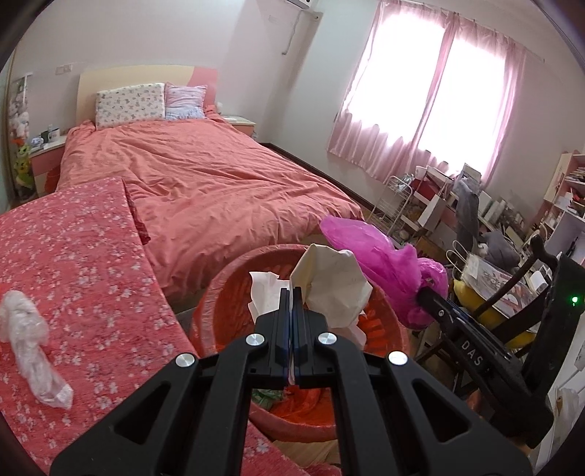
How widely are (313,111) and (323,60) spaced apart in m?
0.74

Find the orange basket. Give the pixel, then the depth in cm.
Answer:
(216, 293), 24.8 cm

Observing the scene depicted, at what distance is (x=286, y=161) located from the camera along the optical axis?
1467 millimetres

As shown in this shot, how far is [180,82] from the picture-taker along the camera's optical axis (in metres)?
1.63

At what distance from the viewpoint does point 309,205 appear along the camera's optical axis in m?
0.99

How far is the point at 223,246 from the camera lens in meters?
0.66

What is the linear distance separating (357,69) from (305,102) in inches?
34.24

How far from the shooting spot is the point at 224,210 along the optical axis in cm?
77.3

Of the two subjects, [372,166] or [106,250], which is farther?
[372,166]

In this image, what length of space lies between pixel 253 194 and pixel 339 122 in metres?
1.96

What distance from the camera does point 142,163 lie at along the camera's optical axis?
0.93 metres

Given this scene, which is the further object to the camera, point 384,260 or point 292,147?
point 292,147

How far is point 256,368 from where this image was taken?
0.07 m

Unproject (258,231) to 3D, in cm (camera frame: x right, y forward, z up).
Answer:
(-11.3, 75.7, 2.5)

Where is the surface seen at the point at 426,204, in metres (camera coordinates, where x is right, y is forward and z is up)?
(1.112, 1.610, 0.289)

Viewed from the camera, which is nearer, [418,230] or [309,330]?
[309,330]

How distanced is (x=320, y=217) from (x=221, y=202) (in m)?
0.43

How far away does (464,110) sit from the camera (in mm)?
1376
